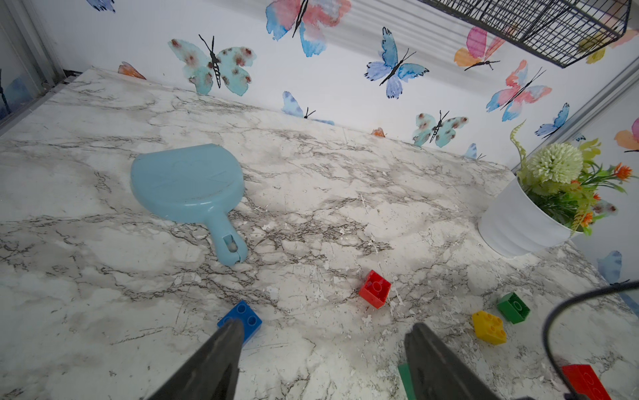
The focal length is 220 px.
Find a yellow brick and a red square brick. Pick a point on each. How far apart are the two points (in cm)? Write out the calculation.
Yellow brick: at (489, 324), depth ≈ 31.6 cm
Red square brick: at (376, 288), depth ≈ 30.0 cm
Difference in the image plane ≈ 17.2 cm
Depth difference = 31.6 - 30.0 = 1.6 cm
Distance = √(difference in the image plane² + depth difference²) = √(17.2² + 1.6²) = 17.3 cm
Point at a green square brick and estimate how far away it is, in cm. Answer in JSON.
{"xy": [511, 306], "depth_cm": 34.2}
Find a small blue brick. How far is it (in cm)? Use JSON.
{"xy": [254, 325], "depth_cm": 22.6}
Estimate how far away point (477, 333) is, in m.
0.318
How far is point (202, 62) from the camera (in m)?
0.434
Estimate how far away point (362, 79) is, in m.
0.488
